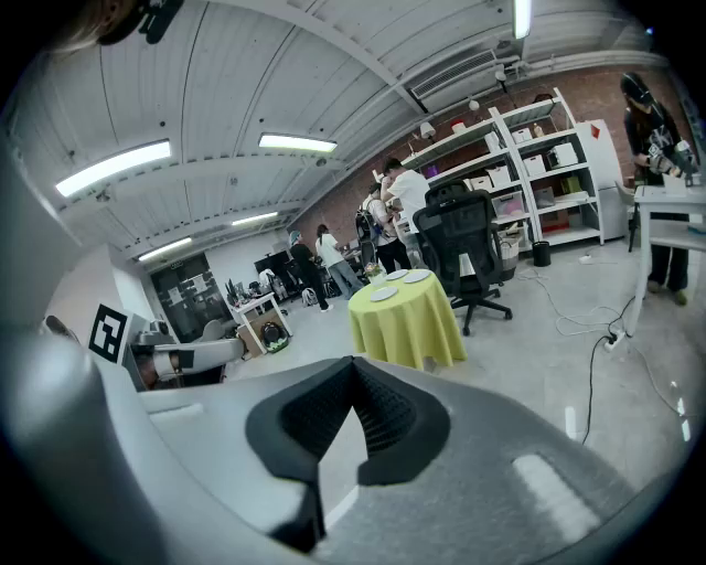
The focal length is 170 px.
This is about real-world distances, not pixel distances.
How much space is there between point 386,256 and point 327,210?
289.8 cm

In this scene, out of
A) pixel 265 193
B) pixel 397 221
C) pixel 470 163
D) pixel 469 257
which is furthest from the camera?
pixel 265 193

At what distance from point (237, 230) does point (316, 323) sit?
3803 mm

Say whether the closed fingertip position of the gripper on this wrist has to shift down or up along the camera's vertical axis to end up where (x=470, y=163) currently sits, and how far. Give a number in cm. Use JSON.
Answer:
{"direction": "up", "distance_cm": 145.4}

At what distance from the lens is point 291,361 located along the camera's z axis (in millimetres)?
1750

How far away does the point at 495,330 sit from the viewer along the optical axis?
998 millimetres

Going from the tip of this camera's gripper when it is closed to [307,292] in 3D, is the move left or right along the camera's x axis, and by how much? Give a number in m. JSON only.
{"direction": "left", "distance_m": 1.058}

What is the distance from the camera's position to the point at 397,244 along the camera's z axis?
2.04 metres

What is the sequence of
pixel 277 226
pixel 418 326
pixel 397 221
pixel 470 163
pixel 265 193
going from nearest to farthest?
pixel 418 326, pixel 470 163, pixel 397 221, pixel 265 193, pixel 277 226

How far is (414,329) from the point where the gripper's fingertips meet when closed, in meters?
0.65

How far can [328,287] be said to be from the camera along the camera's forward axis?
3.66 m

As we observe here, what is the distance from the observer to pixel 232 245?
4.52 m

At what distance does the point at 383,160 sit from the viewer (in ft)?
9.39

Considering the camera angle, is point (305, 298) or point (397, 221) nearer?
point (397, 221)

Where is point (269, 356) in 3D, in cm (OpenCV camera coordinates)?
(-115.4, 109.8, 201.9)

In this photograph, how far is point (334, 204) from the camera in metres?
4.04

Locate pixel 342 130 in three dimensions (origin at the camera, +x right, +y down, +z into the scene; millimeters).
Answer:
(-174, -2254, 2076)

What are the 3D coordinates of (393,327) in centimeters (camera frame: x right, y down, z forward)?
(16.9, 21.5, 68.8)

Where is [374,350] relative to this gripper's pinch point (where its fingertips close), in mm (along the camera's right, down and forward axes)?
(104, 292, 636)

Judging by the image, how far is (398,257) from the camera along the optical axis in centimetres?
209.1

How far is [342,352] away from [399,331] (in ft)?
3.61

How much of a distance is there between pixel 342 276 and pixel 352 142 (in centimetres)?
265.7

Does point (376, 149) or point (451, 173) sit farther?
point (376, 149)

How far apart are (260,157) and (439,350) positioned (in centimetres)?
323.6

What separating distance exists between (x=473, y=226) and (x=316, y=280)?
2535 millimetres

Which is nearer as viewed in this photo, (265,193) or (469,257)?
(469,257)

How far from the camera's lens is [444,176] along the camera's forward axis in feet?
6.09
